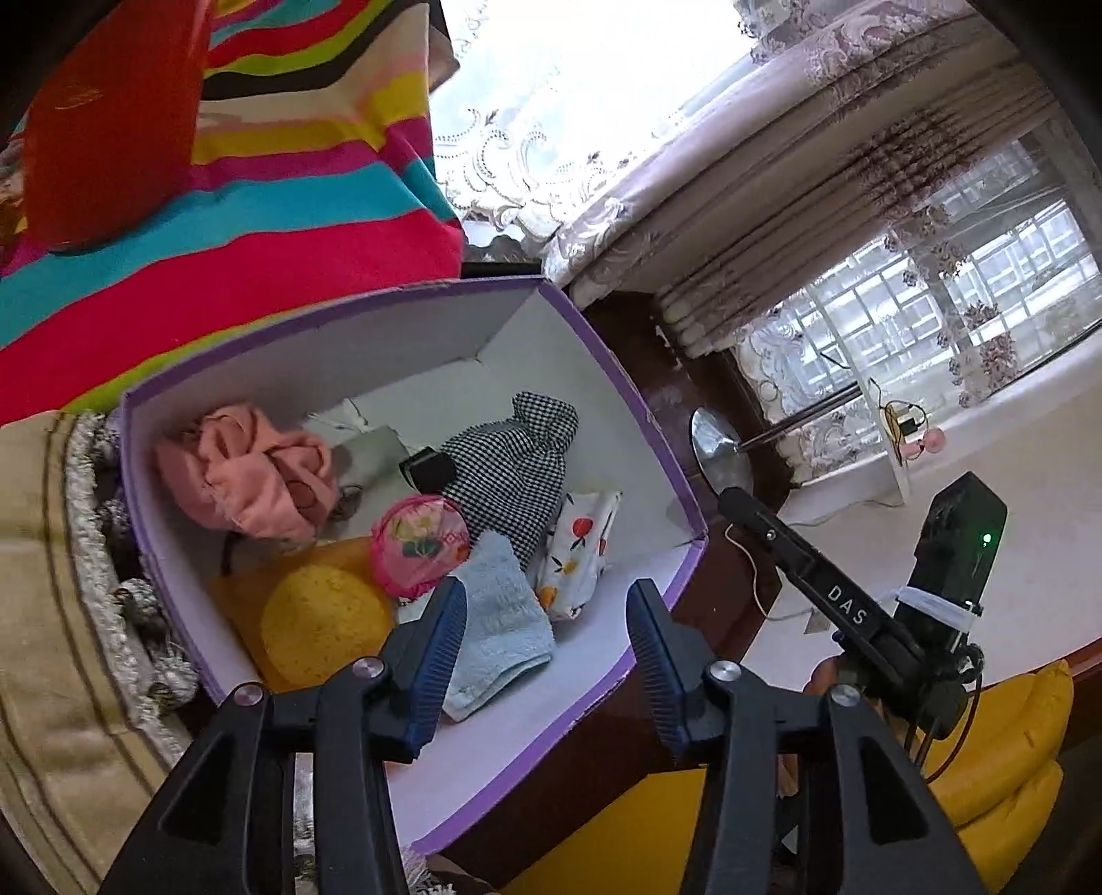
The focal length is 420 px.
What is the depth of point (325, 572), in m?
0.220
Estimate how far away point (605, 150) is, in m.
0.898
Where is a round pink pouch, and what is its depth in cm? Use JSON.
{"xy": [421, 544], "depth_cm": 24.6}
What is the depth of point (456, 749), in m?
0.214
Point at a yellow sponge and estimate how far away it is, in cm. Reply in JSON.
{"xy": [324, 620], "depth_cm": 21.0}
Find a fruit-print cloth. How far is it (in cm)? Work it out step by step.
Location: (579, 551)
Endpoints: (547, 544), (605, 562)
Size in pixels = sqrt((605 - 547)**2 + (562 - 544)**2) = 61 px
True size ~ 4.7 cm
Depth = focal length * true size / size in pixels = 420 * 4.7 / 61 = 32.4 cm
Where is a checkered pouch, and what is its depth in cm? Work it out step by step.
Location: (510, 469)
Endpoints: (471, 543), (535, 393)
Size in pixels = sqrt((535 - 471)**2 + (543 - 393)**2) = 163 px
True size ~ 12.4 cm
Depth = focal length * true size / size in pixels = 420 * 12.4 / 163 = 32.0 cm
